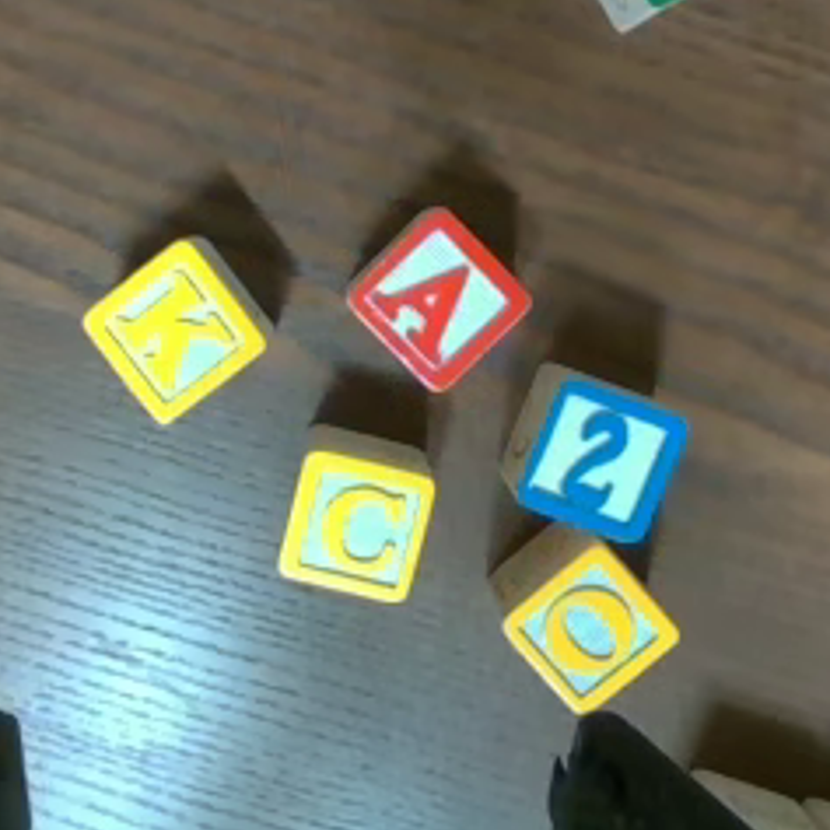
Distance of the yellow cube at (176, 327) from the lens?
24.7 cm.
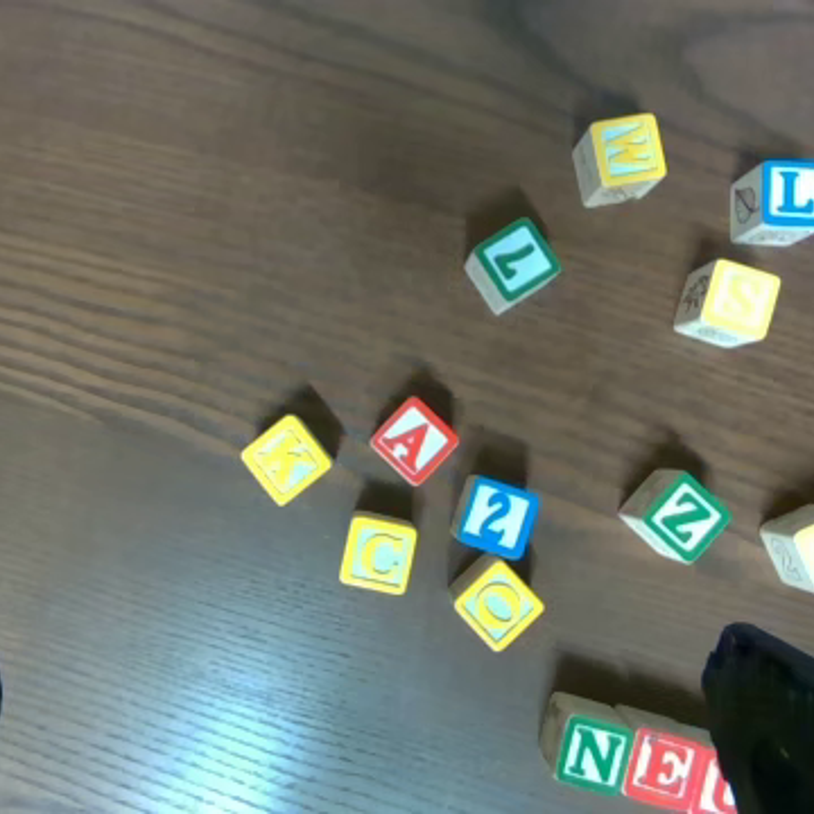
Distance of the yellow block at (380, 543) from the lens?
32.4 cm.
